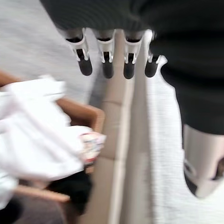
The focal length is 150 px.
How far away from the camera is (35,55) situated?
2.692 ft

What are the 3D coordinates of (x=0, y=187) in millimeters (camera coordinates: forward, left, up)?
(310, 230, -157)

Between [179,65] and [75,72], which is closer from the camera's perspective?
[179,65]

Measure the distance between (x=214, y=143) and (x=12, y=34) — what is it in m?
1.060

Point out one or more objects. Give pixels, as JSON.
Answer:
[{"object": "white garment", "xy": [27, 140]}]

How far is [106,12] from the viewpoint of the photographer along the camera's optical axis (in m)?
0.064

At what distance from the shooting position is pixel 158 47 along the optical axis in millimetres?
64

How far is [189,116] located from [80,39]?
0.093m

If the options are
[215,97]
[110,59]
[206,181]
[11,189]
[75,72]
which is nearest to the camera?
[215,97]

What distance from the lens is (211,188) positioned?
3.41 inches

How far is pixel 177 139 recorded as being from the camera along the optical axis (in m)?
0.424

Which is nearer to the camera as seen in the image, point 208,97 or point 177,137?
point 208,97

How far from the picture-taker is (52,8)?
0.069 meters

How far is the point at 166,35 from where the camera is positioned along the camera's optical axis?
0.060 metres

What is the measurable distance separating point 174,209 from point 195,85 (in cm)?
37.0

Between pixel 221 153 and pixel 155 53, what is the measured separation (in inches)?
2.43

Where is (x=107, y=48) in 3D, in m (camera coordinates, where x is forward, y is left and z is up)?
(0.147, 0.004, 0.062)

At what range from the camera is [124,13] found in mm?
64
